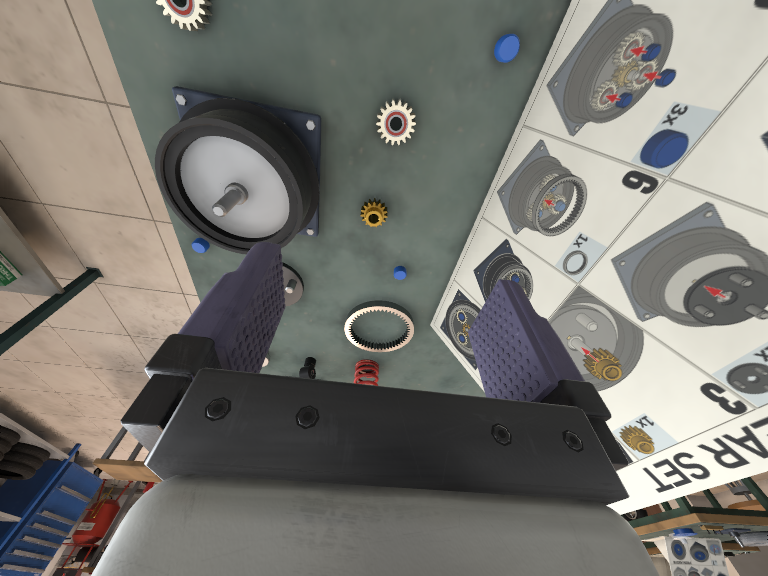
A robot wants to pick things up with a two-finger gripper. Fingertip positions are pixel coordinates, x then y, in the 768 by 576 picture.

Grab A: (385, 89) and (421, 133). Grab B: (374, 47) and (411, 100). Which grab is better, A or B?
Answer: A

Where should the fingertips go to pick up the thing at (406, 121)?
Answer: [[366, 126], [425, 116]]

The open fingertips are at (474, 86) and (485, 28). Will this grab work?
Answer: No

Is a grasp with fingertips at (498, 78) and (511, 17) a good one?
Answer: Yes

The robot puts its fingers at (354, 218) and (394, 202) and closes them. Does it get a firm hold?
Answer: Yes

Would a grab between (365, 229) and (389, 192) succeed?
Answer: Yes

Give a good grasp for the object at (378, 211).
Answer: [[341, 211], [405, 212]]

